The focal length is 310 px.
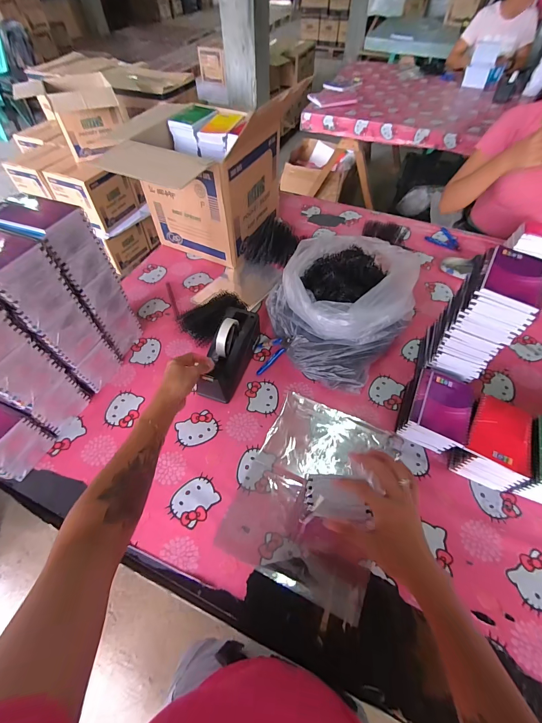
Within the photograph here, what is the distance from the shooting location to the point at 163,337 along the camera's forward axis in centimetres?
80.0

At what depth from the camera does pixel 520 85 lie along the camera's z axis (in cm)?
189.0

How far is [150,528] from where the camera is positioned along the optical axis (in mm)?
542

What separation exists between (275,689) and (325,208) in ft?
4.176

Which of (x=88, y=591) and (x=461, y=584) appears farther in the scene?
(x=461, y=584)

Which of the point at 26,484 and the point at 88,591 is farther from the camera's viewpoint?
the point at 26,484

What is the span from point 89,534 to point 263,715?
0.253 metres

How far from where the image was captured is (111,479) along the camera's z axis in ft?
1.283

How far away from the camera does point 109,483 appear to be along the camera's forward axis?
1.268 feet

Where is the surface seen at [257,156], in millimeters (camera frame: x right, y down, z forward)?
(-36, -551, 825)

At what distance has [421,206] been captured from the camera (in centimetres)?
211.0

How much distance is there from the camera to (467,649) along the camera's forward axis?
32.1cm

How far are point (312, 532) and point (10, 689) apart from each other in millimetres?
420

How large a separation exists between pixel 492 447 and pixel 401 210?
2.111 m

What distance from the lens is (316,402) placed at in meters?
0.691

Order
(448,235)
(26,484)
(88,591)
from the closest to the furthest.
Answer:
(88,591) < (26,484) < (448,235)

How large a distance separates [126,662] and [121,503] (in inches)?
50.32

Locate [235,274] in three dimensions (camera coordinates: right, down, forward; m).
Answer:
(-0.111, -0.277, 0.973)

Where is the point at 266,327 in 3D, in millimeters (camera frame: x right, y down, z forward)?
(-11, -89, 809)

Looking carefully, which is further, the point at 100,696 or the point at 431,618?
the point at 100,696

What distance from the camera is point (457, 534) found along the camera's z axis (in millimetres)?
544

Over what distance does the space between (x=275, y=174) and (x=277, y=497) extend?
92.1cm

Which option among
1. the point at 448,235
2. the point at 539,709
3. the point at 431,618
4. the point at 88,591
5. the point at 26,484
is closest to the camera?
the point at 88,591
